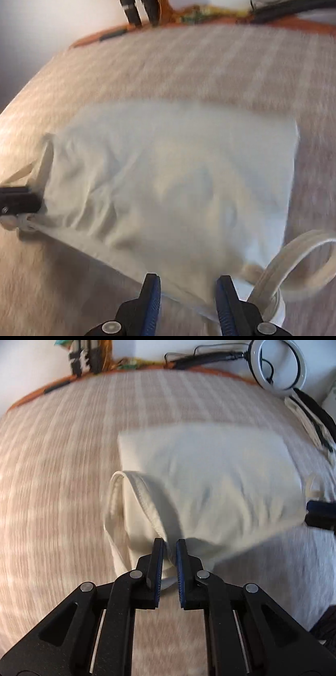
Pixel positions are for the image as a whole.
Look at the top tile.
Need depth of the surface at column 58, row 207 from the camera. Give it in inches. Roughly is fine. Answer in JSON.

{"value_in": 7}

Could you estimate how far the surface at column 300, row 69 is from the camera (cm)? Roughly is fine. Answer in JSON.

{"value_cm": 23}

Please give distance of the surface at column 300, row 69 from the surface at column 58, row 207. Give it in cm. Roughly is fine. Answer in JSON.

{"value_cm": 28}

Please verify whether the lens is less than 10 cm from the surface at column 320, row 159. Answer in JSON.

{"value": false}

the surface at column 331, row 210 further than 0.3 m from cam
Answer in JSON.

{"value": false}

